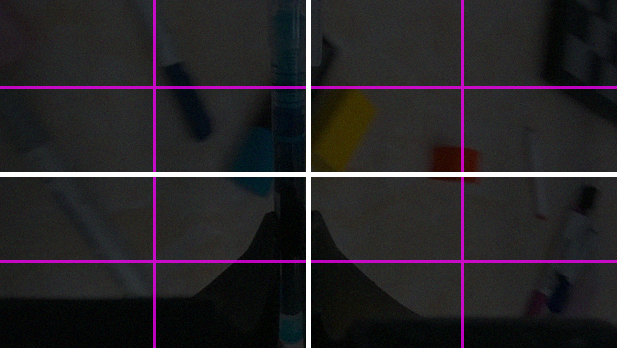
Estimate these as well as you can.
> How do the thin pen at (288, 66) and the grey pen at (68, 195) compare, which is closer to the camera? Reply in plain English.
From the camera's viewpoint, the closer of the thin pen at (288, 66) and the grey pen at (68, 195) is the thin pen.
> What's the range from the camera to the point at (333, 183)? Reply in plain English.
The point at (333, 183) lies at roughly 11.9 inches from the camera.
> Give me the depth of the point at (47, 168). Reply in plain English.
The point at (47, 168) lies at roughly 7.9 inches from the camera.
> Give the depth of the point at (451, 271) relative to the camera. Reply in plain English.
From where the picture was taken, the point at (451, 271) is about 14.6 inches away.
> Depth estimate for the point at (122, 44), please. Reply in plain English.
Seen from the camera, the point at (122, 44) lies at a depth of 8.9 inches.
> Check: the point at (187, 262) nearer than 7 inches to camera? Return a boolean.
false
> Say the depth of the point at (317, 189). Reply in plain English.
Looking through the camera, the point at (317, 189) is about 11.7 inches away.
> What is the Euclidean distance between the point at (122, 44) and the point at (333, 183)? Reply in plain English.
The estimated distance from the point at (333, 183) to the point at (122, 44) is 5.9 inches.
